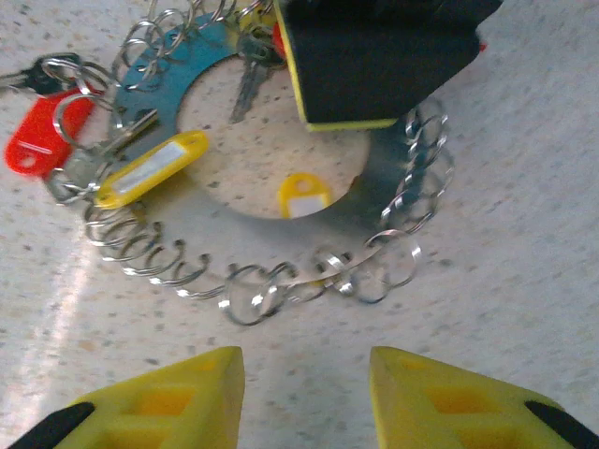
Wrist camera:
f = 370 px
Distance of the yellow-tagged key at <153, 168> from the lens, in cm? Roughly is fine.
14 cm
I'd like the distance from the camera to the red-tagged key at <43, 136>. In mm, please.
148 mm
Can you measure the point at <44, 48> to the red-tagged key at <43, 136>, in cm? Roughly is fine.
5 cm
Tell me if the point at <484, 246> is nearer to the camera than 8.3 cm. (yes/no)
no
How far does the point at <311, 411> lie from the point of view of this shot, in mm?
136 mm
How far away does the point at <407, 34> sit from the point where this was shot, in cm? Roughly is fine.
10 cm
